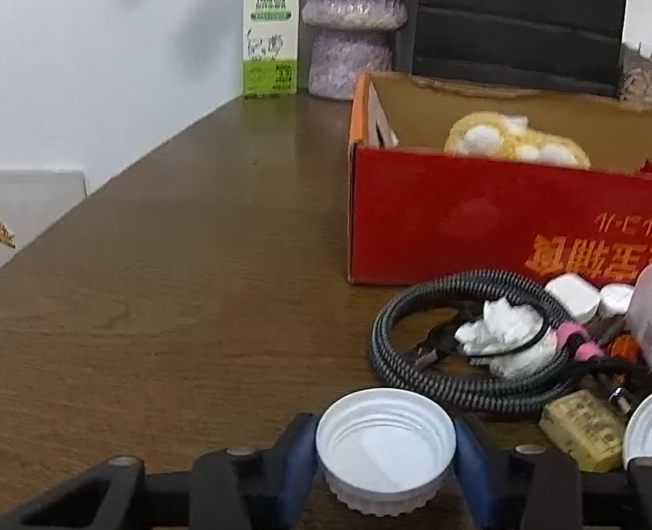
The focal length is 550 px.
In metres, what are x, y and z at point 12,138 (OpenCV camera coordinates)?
(-0.618, -0.250, 0.922)

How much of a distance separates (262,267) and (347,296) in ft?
0.177

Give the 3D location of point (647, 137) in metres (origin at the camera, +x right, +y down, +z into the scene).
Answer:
(0.289, -0.121, 0.426)

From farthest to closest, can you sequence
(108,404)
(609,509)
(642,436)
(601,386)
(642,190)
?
(642,190), (108,404), (601,386), (642,436), (609,509)

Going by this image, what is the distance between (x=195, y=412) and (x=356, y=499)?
8.7cm

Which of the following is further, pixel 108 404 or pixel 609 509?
pixel 108 404

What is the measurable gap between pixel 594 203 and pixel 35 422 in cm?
26.2

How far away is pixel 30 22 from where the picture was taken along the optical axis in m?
0.807

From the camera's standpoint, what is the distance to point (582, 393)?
0.601 feet

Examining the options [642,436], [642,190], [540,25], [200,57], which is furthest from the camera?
[200,57]

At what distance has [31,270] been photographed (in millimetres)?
292

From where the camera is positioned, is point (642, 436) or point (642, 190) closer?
point (642, 436)

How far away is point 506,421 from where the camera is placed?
7.47 inches

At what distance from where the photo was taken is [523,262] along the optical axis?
25.4 cm

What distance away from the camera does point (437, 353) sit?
21.2cm

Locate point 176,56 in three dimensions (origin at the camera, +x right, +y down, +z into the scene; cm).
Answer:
(-24.2, -32.9, 79.7)

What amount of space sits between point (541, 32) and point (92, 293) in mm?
570

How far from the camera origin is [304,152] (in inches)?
18.54

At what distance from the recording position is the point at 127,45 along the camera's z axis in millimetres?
801

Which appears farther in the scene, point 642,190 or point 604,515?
point 642,190

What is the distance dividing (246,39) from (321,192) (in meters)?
0.378

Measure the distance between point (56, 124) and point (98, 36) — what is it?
18.7cm

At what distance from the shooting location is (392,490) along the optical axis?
0.128 m
